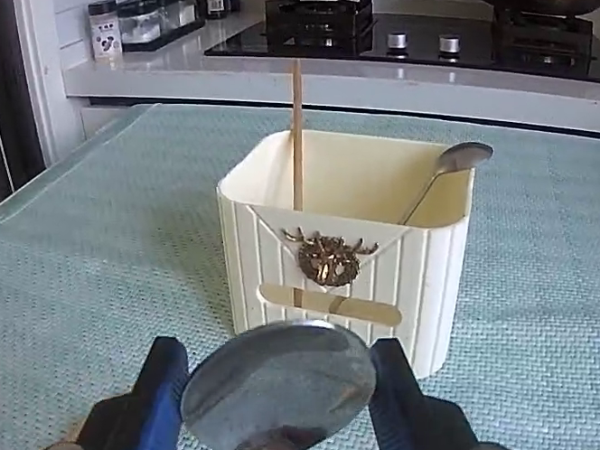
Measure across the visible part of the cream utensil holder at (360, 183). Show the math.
True span ≈ 15.2 cm
Opposite edges: (222, 231), (461, 265)
Apparent span = √((461 − 222)² + (265 − 231)²) = 241 px
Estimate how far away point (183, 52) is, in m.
1.00
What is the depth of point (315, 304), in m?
0.36
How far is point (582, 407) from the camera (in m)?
0.33
